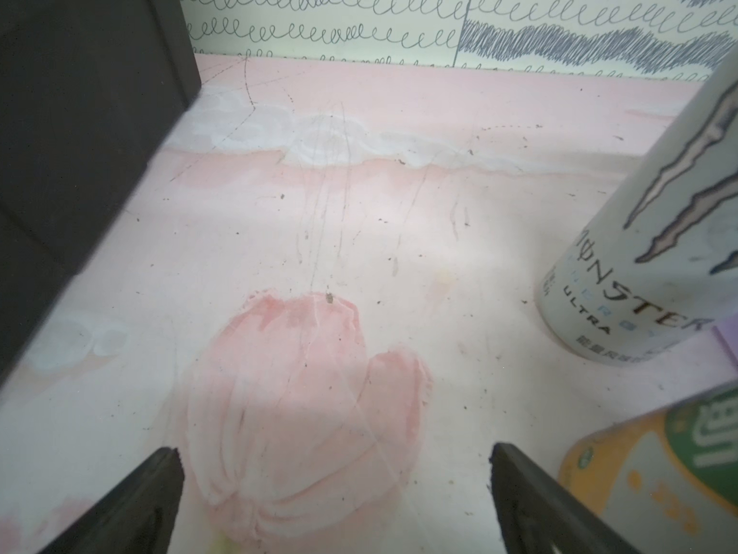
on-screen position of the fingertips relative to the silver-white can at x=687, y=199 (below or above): below
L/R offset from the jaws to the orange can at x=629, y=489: right: 86 mm
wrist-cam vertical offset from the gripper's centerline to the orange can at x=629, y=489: down: 5 mm
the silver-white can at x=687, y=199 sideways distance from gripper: right: 109 mm
